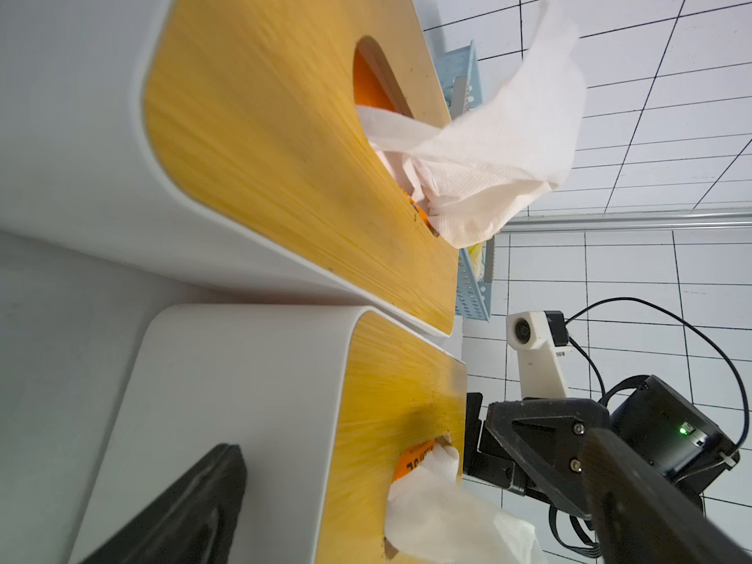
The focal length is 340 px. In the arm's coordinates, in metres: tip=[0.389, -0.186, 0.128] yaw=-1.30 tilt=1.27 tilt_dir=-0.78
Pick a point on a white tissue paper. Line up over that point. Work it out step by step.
White tissue paper: pixel (479, 166)
Spot straight below the gripper: (351, 447)
Gap right in the picture ≈ 0.032 m
Gap up in the picture ≈ 0.083 m
Picture right, in the arm's axes = (cos(yaw), sin(yaw)) = (cos(-1.30), sin(-1.30)) = (0.267, -0.964)
Picture up, in the arm's axes = (-sin(yaw), cos(yaw)) = (0.964, 0.267)
Move = gap right × picture right + gap up × picture up = 0.032 × (0.267, -0.964) + 0.083 × (0.964, 0.267) = (0.089, -0.009) m
Goal = tip + move = (0.389, -0.186) + (0.089, -0.009) = (0.478, -0.195) m
Distance to move = √(0.089² + (-0.009)²) = 0.089 m
Lined up to begin with (within 0.02 m)? 0.089 ≥ 0.02, so no
